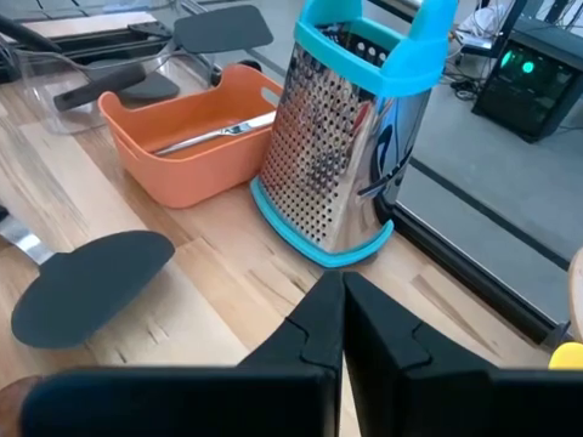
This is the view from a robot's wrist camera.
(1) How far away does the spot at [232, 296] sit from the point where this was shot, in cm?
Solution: About 36.8 cm.
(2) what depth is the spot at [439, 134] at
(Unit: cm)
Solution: The spot at [439, 134] sits about 237.2 cm away.
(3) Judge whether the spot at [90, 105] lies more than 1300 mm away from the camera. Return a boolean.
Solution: false
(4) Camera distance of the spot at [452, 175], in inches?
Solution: It's 82.0 in away.
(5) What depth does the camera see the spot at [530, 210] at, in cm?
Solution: The spot at [530, 210] sits about 197.2 cm away.
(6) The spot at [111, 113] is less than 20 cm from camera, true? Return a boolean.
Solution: false
